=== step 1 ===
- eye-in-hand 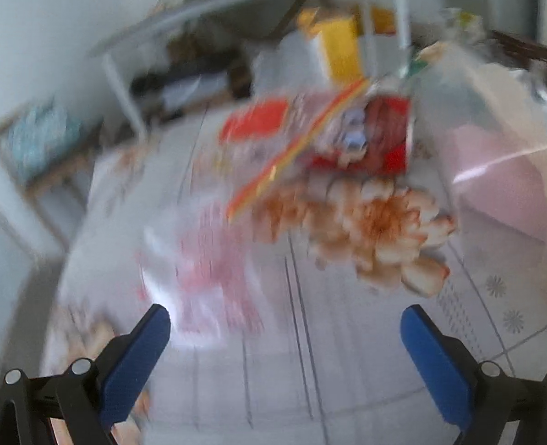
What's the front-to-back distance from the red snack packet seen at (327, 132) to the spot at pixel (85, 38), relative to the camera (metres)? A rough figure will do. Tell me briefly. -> 1.04 m farther.
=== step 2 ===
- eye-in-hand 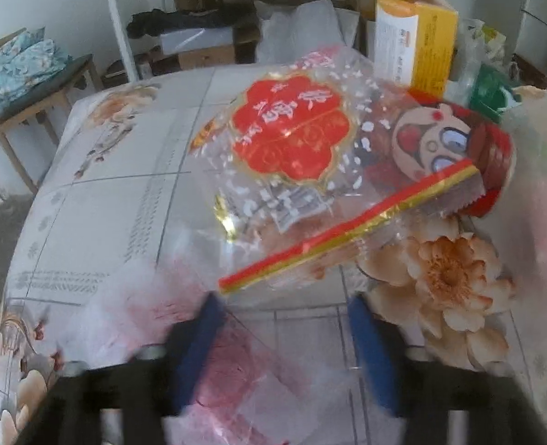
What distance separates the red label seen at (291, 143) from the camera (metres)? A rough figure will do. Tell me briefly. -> It's 0.12 m away.
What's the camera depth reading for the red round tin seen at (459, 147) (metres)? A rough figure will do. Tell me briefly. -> I'd say 0.12 m.
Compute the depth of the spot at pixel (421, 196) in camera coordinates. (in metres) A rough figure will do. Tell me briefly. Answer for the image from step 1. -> Roughly 0.19 m from the viewpoint.
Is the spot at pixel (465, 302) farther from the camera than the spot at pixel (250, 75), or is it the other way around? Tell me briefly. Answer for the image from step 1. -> the spot at pixel (250, 75)
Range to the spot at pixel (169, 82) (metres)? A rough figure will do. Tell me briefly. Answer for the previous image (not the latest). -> Maybe 1.04 m.
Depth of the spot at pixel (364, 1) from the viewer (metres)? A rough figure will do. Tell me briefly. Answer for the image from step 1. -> Around 1.01 m.
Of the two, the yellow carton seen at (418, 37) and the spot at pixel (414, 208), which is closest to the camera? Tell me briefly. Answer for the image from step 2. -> The closer one is the spot at pixel (414, 208).
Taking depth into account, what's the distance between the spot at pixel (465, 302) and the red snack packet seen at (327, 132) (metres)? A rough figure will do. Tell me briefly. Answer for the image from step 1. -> Approximately 0.14 m.
